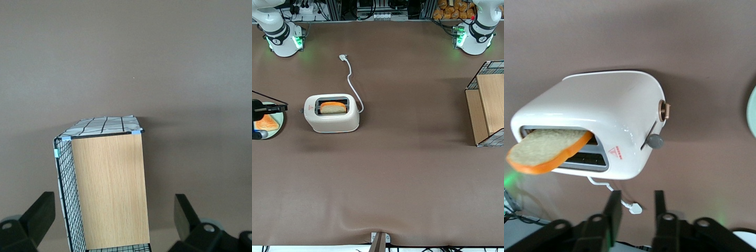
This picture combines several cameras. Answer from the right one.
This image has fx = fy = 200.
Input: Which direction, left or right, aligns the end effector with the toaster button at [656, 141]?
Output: Right
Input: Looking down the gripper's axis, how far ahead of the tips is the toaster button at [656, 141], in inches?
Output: 5.2 inches
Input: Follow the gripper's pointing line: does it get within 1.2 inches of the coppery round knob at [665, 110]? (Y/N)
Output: N
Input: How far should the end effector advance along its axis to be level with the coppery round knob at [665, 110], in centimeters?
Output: 20.6 centimeters
